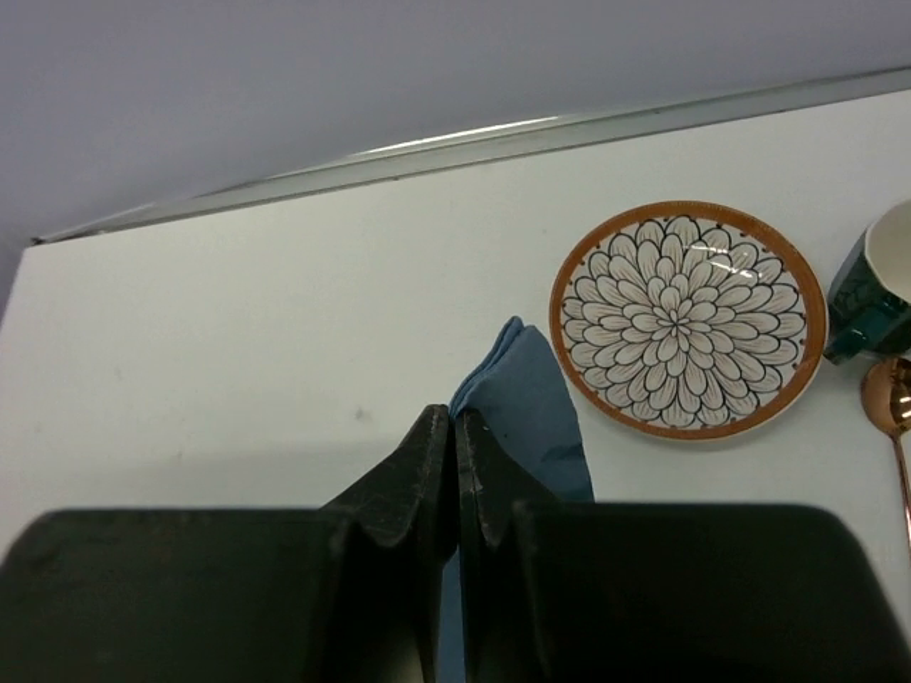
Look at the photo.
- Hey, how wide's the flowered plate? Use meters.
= 0.202
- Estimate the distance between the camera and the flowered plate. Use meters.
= 0.465
